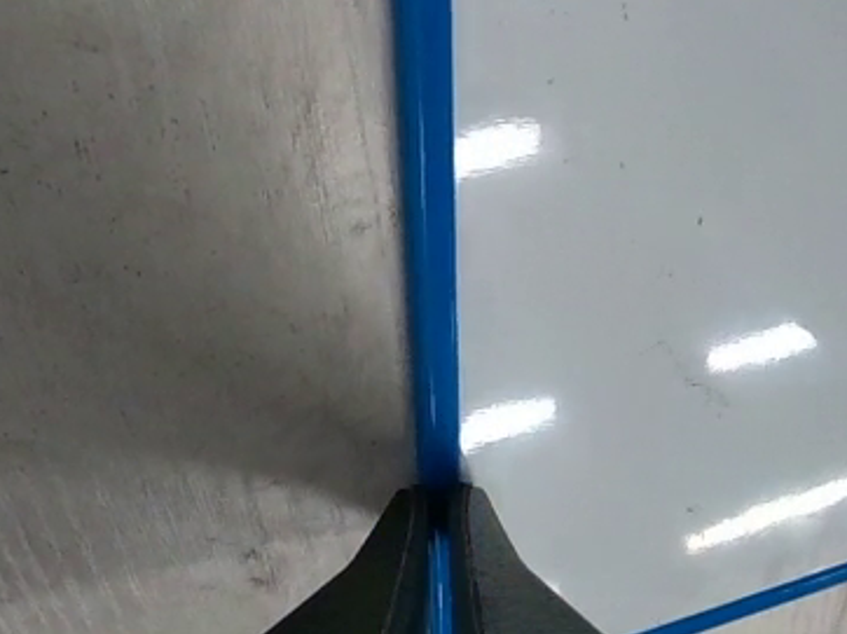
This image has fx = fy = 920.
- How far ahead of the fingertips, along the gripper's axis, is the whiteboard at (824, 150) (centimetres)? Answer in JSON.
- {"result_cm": 2.7}
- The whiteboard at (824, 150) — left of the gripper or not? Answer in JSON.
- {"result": false}
